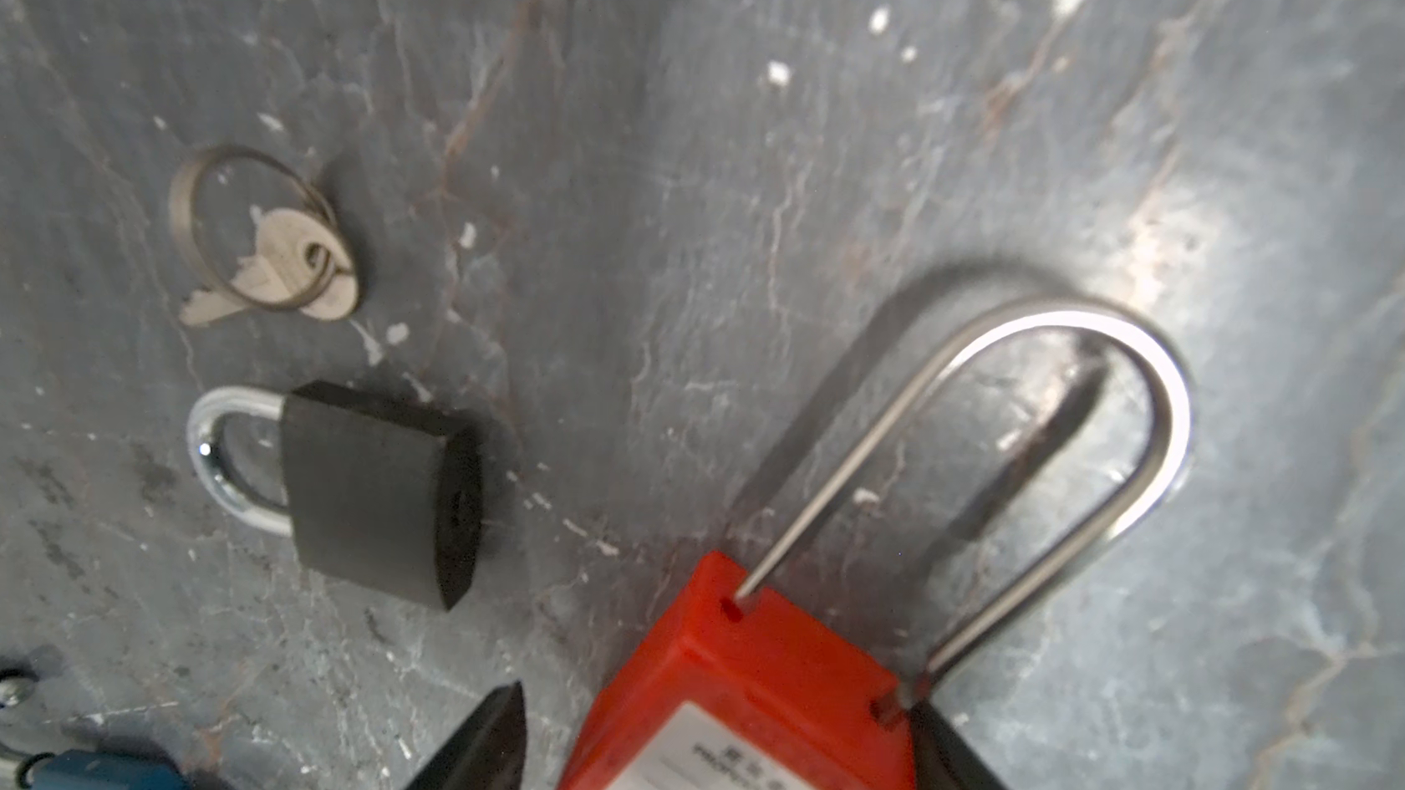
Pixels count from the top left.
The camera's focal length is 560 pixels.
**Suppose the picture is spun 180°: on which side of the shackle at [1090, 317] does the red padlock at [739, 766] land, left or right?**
right

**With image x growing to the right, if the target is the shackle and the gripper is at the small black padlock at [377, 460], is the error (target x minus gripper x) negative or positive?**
positive

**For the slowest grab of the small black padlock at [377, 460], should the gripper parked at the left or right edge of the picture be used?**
right

